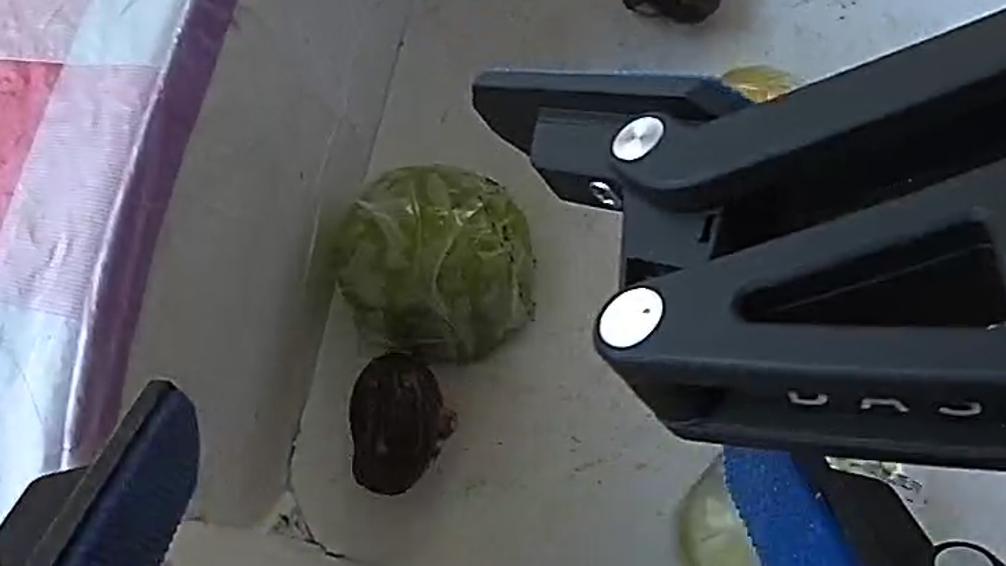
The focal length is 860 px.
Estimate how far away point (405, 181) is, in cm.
24.7
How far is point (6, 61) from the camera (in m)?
0.18
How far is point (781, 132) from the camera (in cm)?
8.9
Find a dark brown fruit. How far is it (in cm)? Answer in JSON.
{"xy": [398, 417], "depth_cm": 22.4}
